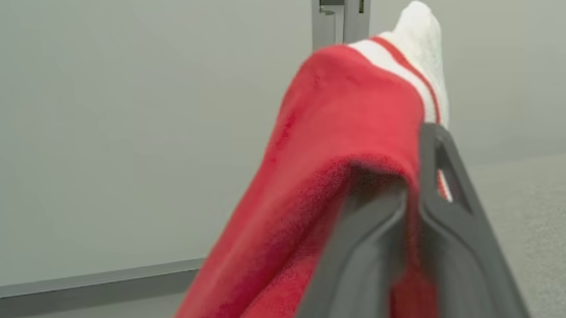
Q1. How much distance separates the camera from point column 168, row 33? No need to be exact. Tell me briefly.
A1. It's 70 centimetres away.

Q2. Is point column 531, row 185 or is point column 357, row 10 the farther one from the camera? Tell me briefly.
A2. Point column 357, row 10 is farther.

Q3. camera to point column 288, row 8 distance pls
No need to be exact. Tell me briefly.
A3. About 69 centimetres.

